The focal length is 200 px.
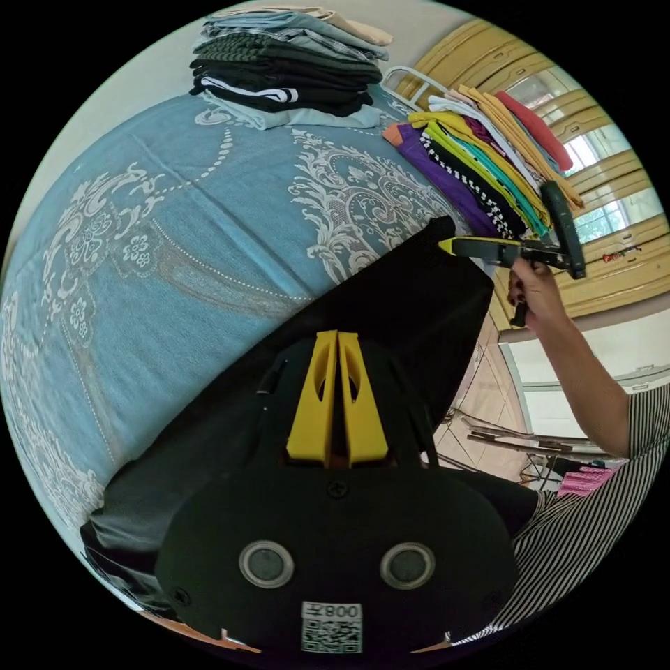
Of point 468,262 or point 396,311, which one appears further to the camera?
point 468,262

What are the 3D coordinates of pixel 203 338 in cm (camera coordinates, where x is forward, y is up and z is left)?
(18.3, 0.4, 14.5)

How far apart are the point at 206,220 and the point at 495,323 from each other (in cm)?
214.4

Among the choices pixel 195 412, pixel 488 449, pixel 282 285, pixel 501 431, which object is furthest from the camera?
pixel 488 449

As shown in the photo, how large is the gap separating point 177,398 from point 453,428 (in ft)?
4.997

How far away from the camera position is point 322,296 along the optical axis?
22.9cm

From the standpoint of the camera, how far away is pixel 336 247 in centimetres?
25.4

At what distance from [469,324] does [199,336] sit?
405 millimetres

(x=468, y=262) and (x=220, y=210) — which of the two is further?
(x=468, y=262)

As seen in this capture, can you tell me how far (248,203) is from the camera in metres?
0.216

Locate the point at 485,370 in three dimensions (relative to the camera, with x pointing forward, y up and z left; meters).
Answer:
(1.386, -0.250, -1.260)

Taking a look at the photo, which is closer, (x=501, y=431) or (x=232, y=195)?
(x=232, y=195)

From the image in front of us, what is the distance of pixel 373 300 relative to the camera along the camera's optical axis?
250mm

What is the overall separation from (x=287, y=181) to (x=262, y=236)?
11.9 centimetres

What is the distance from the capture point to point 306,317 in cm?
21.7

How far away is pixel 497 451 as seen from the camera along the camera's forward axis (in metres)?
1.442

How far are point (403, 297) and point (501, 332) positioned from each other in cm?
199.3

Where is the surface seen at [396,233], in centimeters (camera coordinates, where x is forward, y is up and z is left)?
(29.9, 18.6, -10.2)

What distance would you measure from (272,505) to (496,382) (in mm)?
2107

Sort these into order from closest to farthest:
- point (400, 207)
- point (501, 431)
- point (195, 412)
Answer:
point (195, 412) < point (400, 207) < point (501, 431)

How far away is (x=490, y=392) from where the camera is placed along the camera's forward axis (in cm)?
140.2

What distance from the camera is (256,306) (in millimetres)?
208

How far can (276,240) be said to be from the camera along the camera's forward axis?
0.224m
